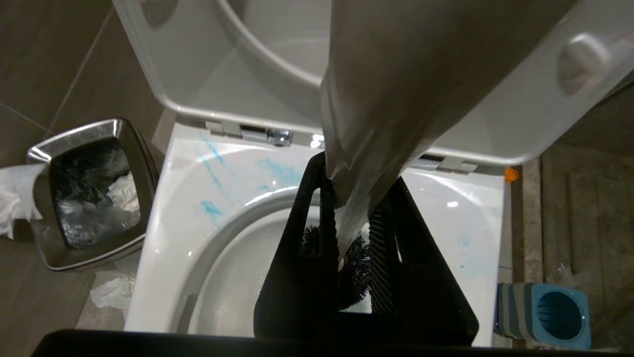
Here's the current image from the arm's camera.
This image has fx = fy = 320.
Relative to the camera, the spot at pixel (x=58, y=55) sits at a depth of 53 cm.
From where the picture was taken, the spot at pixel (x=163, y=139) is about 84 cm away.
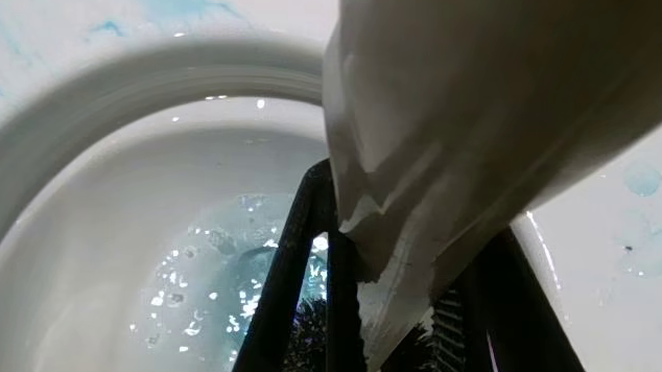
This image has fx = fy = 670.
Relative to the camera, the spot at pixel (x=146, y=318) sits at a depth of 40 cm.
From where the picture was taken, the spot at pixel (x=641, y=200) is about 27 cm away.
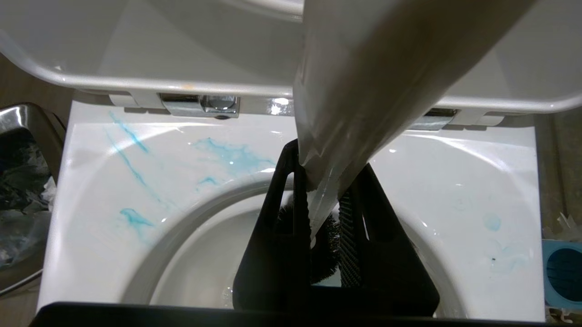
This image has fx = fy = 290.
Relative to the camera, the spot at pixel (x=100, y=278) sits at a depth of 22 cm.
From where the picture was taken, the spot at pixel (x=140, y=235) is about 22 cm away.
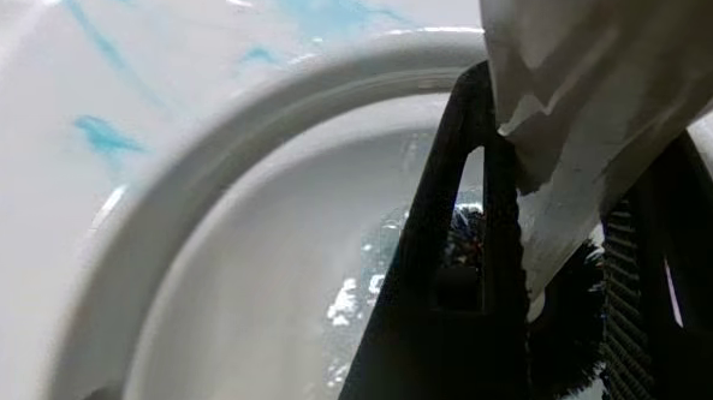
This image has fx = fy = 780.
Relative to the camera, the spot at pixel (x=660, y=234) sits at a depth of 9 cm.
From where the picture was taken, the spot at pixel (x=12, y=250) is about 30 cm away.
